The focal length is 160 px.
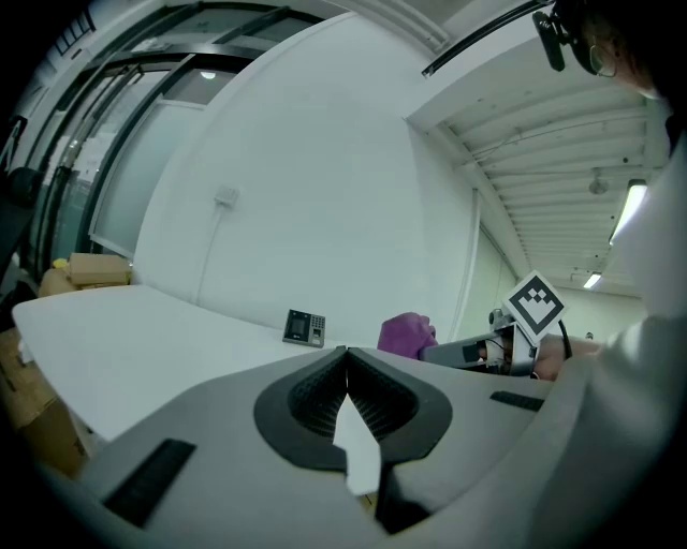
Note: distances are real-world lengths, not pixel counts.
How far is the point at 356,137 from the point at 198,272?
3.768 feet

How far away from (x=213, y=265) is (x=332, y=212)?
0.628 m

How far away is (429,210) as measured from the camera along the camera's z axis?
3.771 feet

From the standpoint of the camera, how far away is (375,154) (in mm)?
899

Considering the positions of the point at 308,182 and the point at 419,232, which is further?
the point at 419,232

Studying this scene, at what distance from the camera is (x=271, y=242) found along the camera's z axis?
2.317 feet

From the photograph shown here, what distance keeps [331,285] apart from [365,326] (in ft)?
1.145

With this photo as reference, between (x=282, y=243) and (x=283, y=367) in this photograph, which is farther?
(x=282, y=243)

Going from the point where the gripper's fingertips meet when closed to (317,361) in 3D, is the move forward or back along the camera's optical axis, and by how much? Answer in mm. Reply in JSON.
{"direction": "back", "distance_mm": 24}

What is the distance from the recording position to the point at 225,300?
636 millimetres

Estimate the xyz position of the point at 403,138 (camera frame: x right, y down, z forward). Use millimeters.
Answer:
(450, -1041, 993)

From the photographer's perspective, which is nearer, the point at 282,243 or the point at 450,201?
the point at 282,243

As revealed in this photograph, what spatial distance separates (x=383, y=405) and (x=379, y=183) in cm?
108.4

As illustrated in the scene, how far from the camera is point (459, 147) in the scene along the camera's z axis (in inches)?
45.65

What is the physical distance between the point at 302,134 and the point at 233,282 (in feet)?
2.776

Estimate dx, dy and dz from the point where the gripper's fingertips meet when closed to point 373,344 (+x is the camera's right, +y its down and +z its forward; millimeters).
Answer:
(178, 412, 888)

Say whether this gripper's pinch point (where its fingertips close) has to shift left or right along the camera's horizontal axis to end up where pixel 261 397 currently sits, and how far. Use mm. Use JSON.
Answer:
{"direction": "left", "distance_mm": 42}

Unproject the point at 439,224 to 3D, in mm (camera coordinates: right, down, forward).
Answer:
(798, -413, 1217)

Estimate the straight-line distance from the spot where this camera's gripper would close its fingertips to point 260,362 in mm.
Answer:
419

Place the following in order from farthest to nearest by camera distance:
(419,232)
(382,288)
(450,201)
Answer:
(450,201) → (419,232) → (382,288)

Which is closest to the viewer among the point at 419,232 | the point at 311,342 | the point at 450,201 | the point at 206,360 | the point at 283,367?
the point at 283,367

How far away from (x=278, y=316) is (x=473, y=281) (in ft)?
7.910

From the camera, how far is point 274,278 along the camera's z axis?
72.2 cm

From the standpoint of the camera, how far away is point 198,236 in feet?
1.851

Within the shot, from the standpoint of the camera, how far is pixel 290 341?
555mm

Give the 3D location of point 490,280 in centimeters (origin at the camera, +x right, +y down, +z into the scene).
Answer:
(249.3, 11.5, 222.8)

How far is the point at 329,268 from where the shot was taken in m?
0.832
